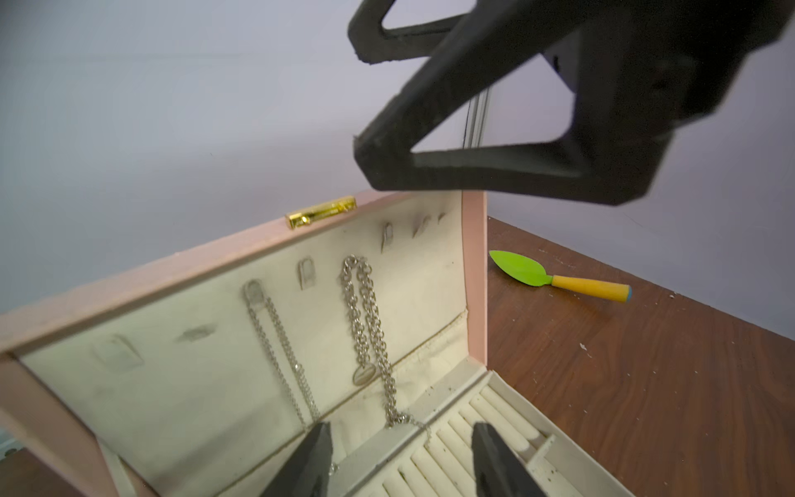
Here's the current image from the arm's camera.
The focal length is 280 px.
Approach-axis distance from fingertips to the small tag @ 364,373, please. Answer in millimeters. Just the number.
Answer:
79
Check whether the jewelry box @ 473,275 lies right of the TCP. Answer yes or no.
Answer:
yes
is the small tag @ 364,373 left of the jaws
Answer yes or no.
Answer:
yes
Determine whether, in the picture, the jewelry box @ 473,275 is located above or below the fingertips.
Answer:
above
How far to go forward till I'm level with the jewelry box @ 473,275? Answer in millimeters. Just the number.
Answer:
142
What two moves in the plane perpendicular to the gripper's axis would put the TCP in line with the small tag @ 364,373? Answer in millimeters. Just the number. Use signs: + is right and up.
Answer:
(-24, -65)
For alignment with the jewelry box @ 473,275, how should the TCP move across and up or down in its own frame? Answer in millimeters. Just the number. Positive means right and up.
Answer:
(63, -26)
